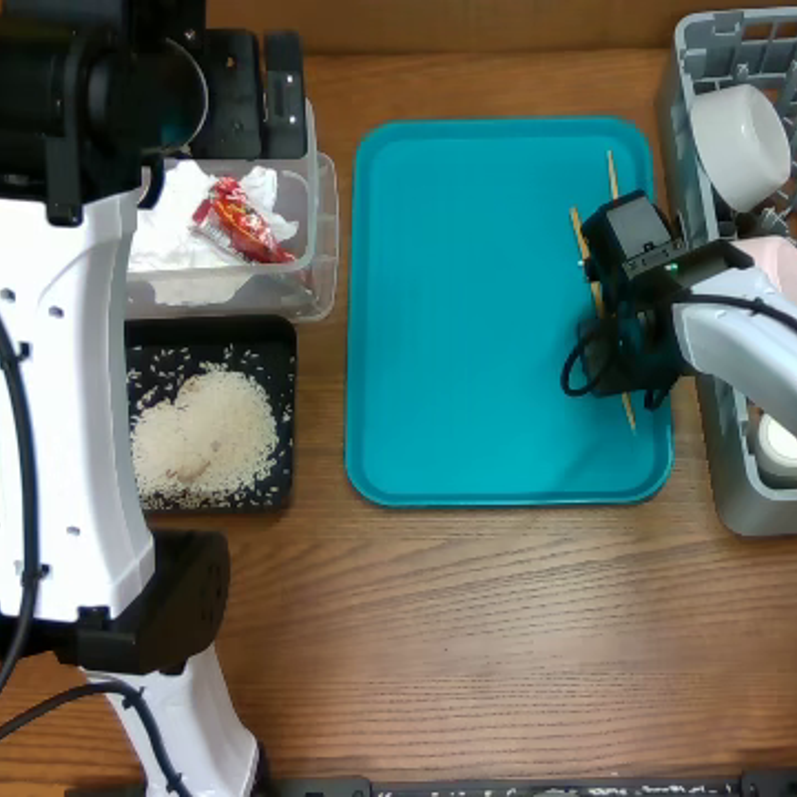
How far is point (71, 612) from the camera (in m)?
0.423
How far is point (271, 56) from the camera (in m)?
0.553
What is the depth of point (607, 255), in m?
0.770
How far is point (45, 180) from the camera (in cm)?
36.4
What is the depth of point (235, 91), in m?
0.532
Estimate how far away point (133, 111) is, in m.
0.388
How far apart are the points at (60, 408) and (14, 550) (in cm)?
6.8
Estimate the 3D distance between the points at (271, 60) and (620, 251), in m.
0.305
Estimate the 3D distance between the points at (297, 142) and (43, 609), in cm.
27.9
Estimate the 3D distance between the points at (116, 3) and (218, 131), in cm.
13.6
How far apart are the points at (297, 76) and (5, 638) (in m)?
0.321
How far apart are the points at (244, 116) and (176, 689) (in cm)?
30.7
